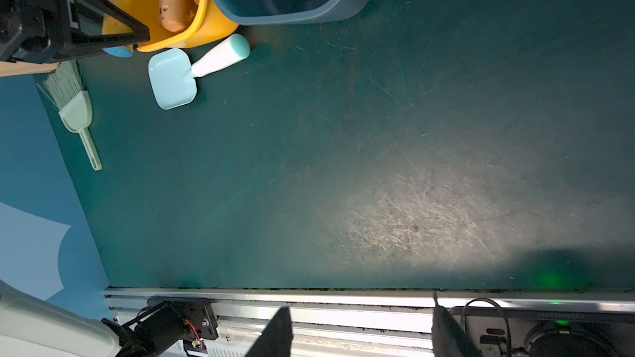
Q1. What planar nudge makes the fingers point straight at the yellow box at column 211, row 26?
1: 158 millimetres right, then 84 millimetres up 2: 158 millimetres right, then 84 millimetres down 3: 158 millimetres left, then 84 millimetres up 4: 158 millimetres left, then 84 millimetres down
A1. 3: 158 millimetres left, then 84 millimetres up

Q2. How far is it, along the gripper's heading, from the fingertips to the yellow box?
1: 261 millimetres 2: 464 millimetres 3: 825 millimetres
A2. 1: 261 millimetres

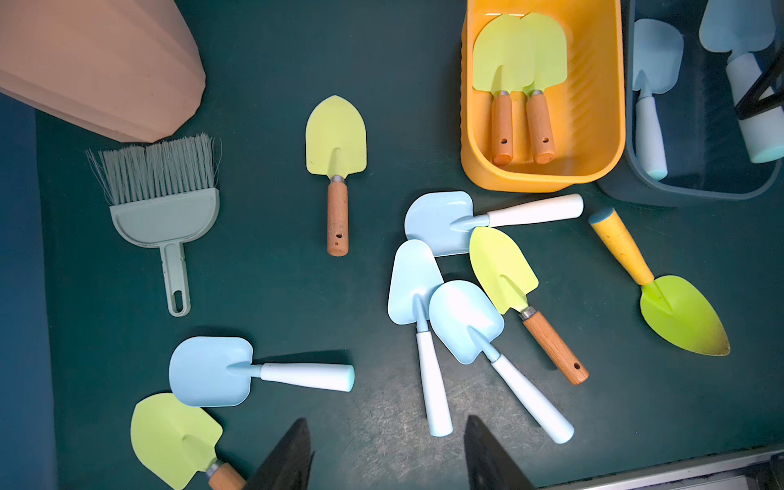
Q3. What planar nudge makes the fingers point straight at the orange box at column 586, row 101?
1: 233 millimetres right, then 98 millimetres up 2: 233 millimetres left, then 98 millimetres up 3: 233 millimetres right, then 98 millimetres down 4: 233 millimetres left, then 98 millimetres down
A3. 1: 233 millimetres right, then 98 millimetres up

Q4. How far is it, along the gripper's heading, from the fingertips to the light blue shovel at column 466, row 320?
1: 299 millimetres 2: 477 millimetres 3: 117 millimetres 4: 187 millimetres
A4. 4: 187 millimetres

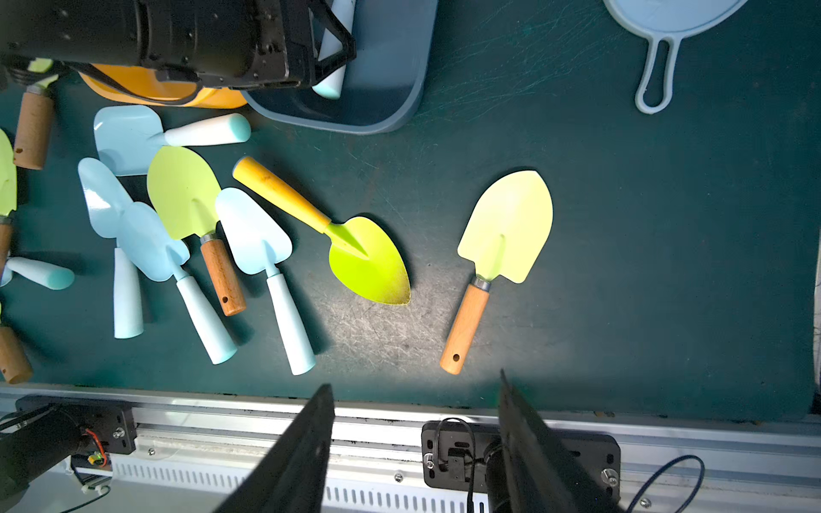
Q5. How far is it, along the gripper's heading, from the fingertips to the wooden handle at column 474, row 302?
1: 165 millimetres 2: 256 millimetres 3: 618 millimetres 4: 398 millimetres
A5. 1: 165 millimetres

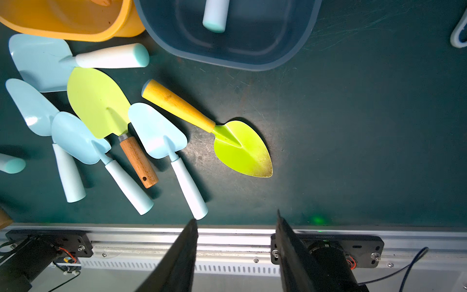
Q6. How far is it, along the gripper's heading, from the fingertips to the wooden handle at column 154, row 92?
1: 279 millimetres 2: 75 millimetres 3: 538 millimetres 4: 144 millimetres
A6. 4: 144 millimetres

